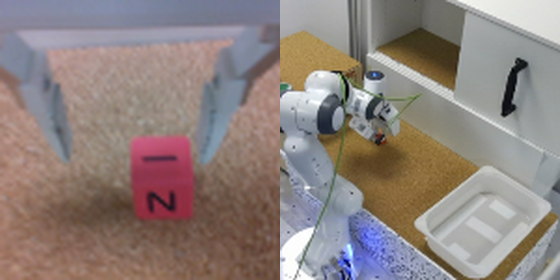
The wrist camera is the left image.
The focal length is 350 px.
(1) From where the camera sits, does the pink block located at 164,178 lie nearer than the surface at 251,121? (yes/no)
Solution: Yes.
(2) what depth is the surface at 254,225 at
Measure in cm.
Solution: That's 21.4 centimeters.
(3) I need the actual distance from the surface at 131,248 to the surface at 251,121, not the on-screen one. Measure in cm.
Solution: About 13.6 centimeters apart.
